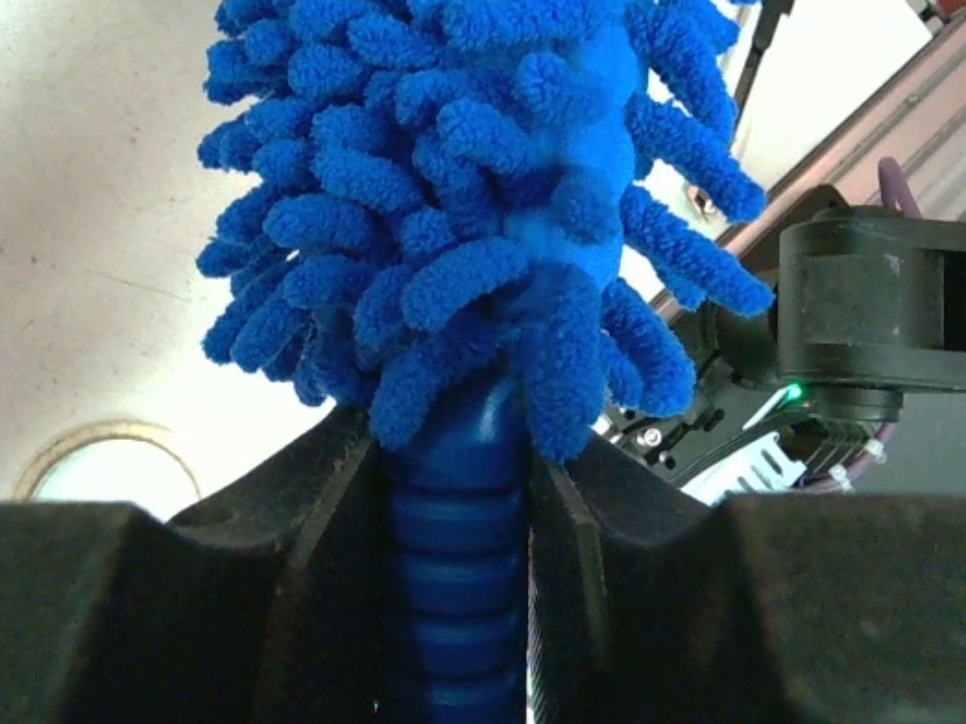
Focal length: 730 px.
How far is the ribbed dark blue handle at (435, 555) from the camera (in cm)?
10.5
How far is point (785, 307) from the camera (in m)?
0.31
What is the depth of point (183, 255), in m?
0.36
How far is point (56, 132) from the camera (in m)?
0.36
